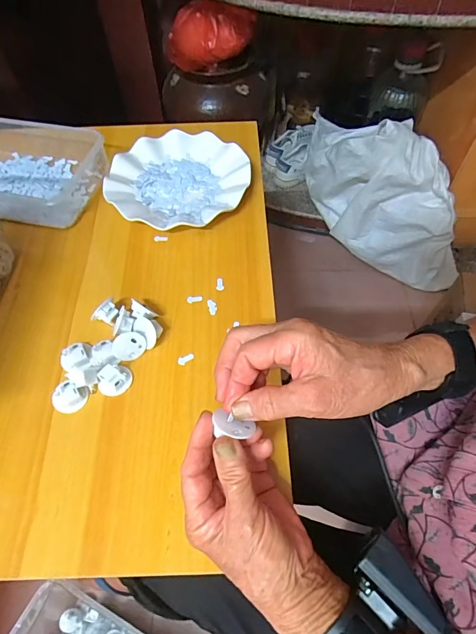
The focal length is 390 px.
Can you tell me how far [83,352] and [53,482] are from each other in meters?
0.122

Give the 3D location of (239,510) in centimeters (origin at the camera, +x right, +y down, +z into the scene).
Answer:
(0.1, 13.1, 26.1)

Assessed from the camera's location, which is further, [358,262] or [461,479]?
[358,262]

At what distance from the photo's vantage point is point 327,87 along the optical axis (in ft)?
4.282

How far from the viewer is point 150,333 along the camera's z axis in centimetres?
39.8

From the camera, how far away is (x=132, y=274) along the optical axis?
458 mm

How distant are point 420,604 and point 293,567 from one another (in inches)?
3.71

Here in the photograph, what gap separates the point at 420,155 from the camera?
924mm

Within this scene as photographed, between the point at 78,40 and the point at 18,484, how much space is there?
1.215 m

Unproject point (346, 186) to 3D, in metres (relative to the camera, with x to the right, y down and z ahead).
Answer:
(0.274, -0.328, 1.003)

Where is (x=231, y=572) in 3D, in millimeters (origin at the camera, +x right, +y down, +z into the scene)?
(-4, 174, 260)

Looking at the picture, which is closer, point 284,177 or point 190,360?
point 190,360

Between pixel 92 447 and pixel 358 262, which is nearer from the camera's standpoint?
pixel 92 447

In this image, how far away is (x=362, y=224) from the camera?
1.026 meters

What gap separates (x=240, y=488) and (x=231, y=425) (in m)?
0.042

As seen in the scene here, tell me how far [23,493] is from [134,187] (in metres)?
0.380

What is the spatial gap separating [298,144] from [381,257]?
0.457 m

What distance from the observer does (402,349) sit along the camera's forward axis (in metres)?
0.280

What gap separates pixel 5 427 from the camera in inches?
14.48

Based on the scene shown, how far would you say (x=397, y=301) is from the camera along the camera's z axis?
3.404 feet

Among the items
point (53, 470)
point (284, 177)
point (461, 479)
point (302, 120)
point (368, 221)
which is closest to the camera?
point (461, 479)

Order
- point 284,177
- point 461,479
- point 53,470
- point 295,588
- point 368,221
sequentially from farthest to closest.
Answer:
point 284,177, point 368,221, point 53,470, point 461,479, point 295,588

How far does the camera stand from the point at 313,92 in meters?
1.320
